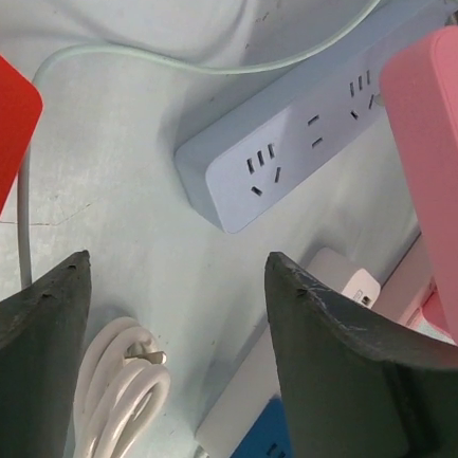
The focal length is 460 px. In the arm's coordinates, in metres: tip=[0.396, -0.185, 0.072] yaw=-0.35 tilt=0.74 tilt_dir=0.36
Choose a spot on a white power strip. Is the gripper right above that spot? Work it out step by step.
White power strip: pixel (253, 156)
Where the gripper would land: (96, 202)
Error right in the image ≈ 0.064 m
Error up in the image ≈ 0.016 m
Image right, in the arm's axes = (cos(yaw), sin(yaw)) = (cos(-0.35), sin(-0.35)) = (0.939, -0.343)
Image up, in the arm's axes = (-sin(yaw), cos(yaw)) = (0.343, 0.939)
Move = error right × image right + error up × image up = 0.064 × (0.939, -0.343) + 0.016 × (0.343, 0.939) = (0.066, -0.007) m
Target = tip + move = (0.396, -0.185) + (0.066, -0.007) = (0.462, -0.192) m
Distance to move = √(0.066² + (-0.007)²) = 0.066 m
Lined up (within 0.02 m)? 0.066 ≥ 0.02, so no
